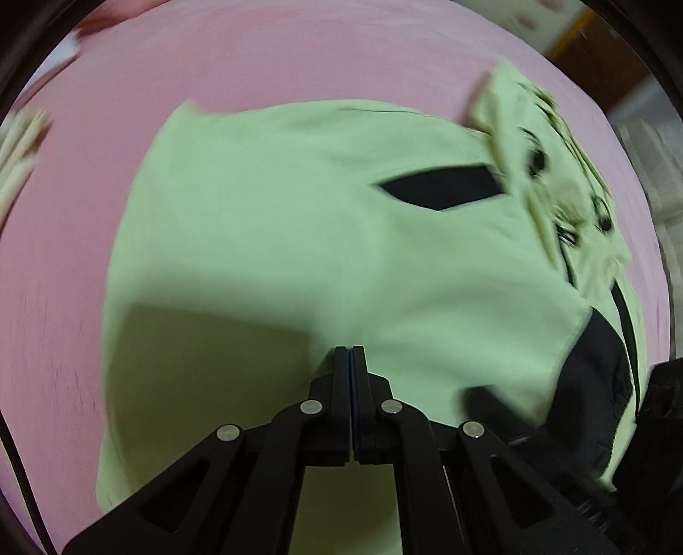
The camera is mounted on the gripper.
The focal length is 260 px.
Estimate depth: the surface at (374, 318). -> 4.6 in
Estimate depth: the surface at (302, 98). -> 5.2 in
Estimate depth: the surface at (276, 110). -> 4.9 in
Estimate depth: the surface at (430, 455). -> 2.1 in
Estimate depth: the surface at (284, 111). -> 4.9 in
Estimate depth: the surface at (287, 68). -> 5.4 in
